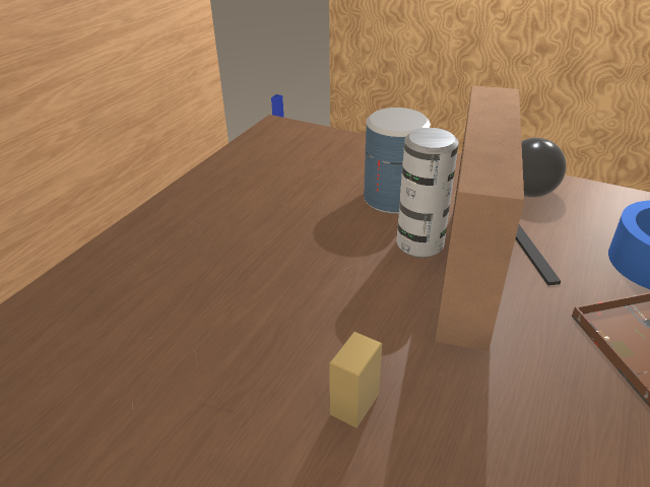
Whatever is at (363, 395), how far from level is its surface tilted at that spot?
90 degrees
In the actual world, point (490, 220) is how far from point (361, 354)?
5.5 inches
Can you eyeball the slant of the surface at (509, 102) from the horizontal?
0 degrees
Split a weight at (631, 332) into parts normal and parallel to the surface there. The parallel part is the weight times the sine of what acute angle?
0 degrees
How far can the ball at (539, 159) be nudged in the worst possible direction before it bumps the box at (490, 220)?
1.7 inches
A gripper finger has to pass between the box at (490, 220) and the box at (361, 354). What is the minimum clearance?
3.2 inches
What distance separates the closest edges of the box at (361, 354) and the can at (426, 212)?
7.3 inches
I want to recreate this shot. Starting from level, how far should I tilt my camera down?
37 degrees
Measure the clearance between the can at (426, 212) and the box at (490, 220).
0.2 inches
